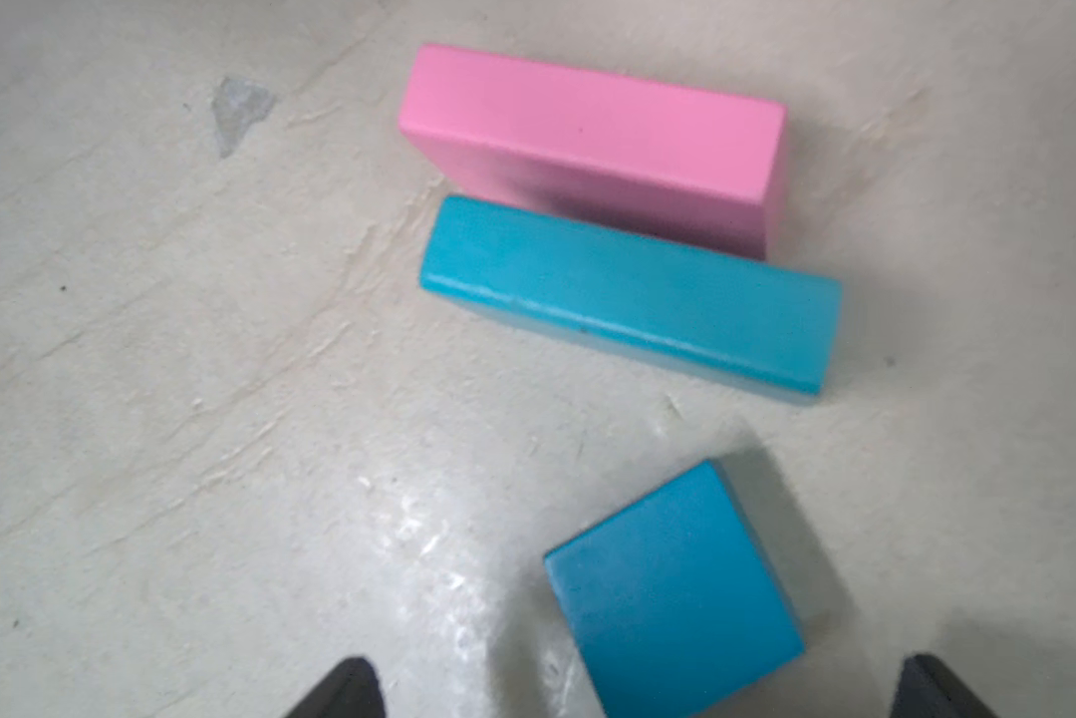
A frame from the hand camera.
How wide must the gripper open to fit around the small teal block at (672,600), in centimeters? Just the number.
3.0
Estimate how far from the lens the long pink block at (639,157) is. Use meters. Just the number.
0.100
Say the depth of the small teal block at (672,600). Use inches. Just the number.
3.9
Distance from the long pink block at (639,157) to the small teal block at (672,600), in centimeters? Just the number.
6.1
